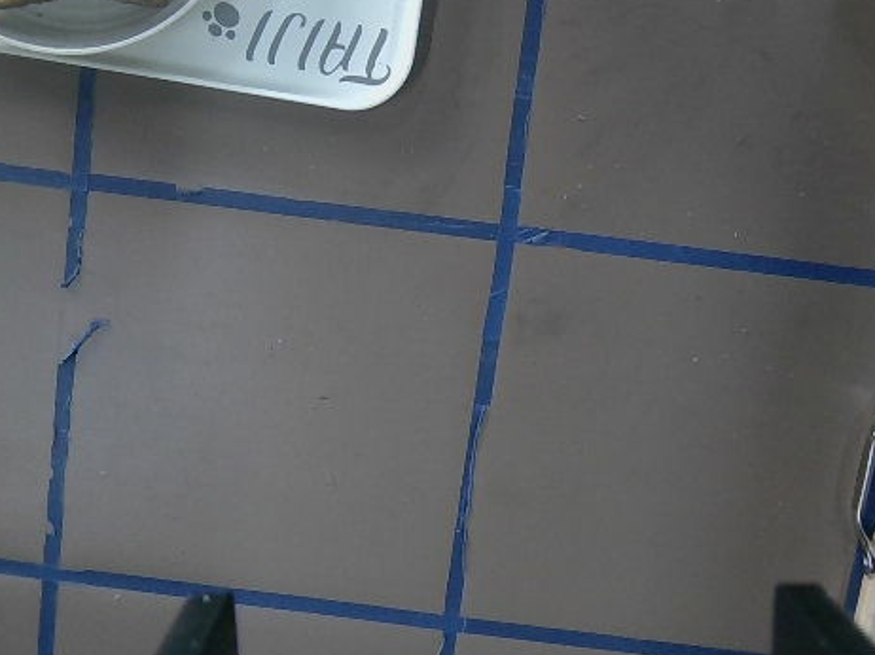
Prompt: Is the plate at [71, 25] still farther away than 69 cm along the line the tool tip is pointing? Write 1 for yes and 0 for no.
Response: 0

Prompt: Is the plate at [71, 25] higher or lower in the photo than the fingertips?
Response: Higher

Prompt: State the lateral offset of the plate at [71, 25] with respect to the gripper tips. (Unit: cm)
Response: 21.4 cm to the left

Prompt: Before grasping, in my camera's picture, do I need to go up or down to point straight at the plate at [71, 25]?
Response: Up

